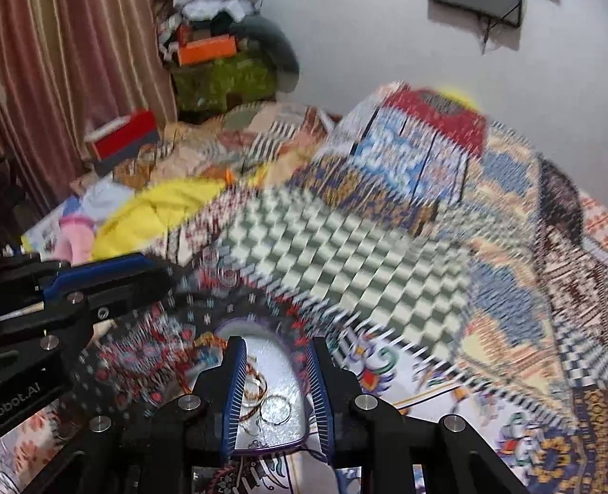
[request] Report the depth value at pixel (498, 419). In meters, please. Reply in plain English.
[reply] From the lens, pixel (498, 419) is about 0.16 meters away.
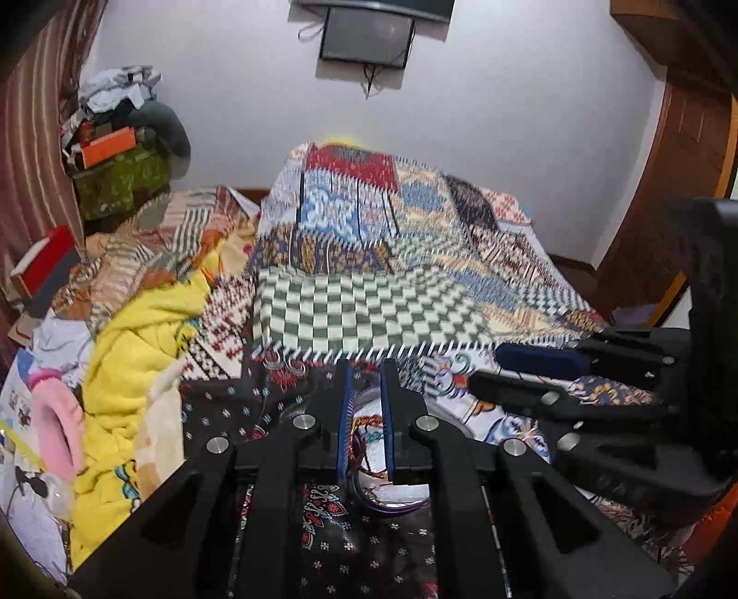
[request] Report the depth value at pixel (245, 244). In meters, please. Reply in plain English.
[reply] From the lens, pixel (245, 244) is about 0.51 meters away.
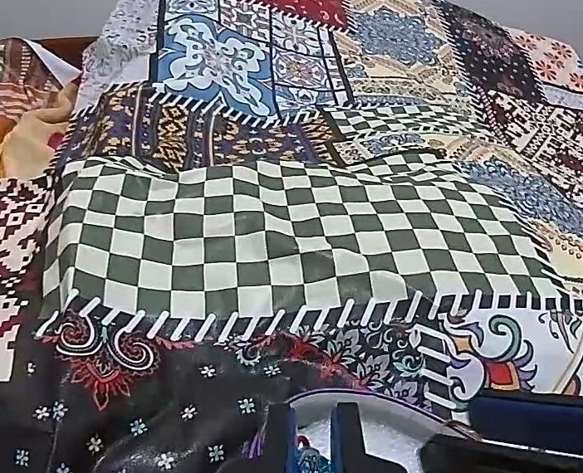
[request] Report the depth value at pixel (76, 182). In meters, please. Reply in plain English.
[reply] From the lens, pixel (76, 182) is about 0.25 meters away.
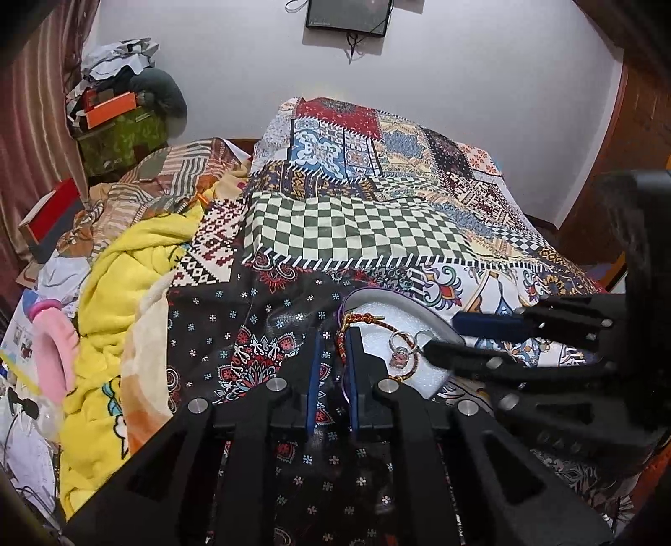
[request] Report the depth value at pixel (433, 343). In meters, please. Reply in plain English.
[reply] From the lens, pixel (433, 343) is about 0.14 meters away.
